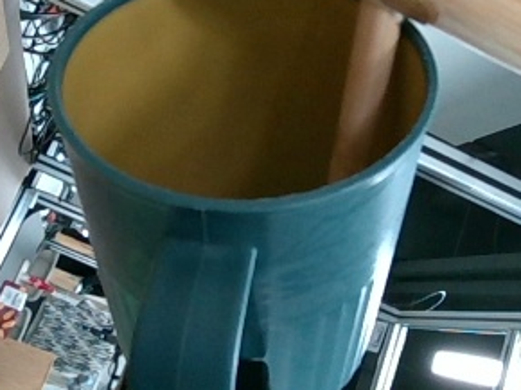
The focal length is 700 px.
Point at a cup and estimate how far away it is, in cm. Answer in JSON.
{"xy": [254, 218], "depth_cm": 11.9}
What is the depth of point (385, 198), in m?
0.134
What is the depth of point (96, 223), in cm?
14.2
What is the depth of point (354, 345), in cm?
16.9
